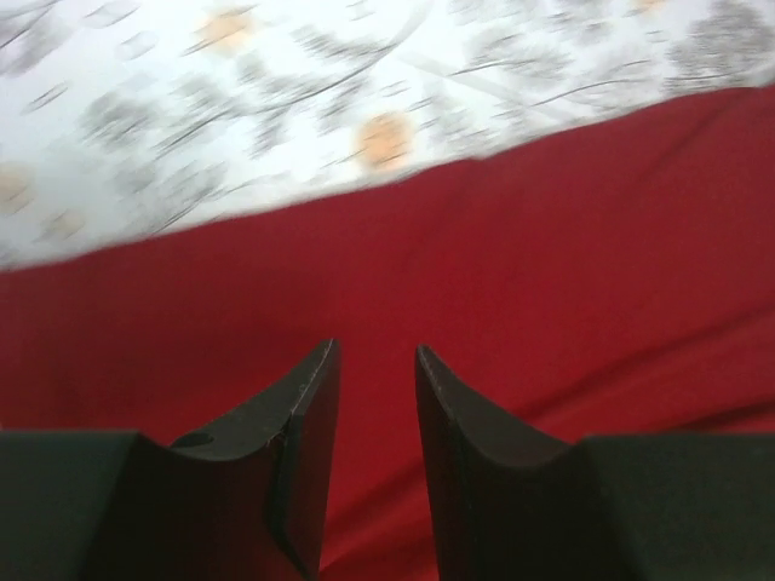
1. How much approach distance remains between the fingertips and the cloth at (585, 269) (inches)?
2.9 inches
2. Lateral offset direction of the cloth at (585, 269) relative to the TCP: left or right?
Right
